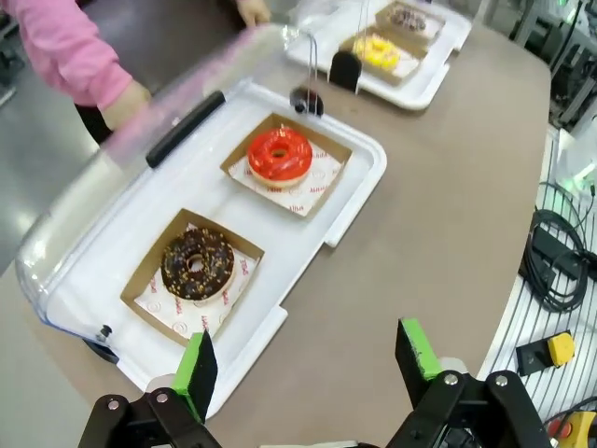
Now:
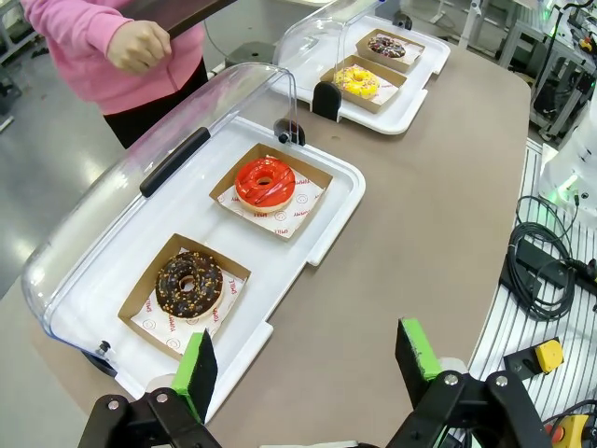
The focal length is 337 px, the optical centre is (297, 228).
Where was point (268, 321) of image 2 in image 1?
[281, 305]
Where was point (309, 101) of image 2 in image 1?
[326, 70]
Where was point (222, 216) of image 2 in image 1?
[233, 190]
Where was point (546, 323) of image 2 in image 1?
[558, 315]
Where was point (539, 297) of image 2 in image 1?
[553, 287]
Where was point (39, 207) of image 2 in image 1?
[41, 179]
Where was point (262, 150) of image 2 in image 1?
[277, 120]
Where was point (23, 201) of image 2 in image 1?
[25, 172]
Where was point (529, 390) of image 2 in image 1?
[536, 386]
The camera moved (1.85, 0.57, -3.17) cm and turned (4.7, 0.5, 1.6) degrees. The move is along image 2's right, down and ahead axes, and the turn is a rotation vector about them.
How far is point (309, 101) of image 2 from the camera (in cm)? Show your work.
Same point in image 1: (326, 70)
Lens distortion: too large to triangulate
Depth ≈ 61.5 cm
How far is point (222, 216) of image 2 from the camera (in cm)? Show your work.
Same point in image 1: (233, 190)
Lens distortion: small
With the camera's turn undone = (233, 190) rotated by (-4.7, -0.5, -1.6) degrees = (230, 220)
Parallax in x = 230 − 222 = 8 px, too small to triangulate
Depth ≈ 50.3 cm
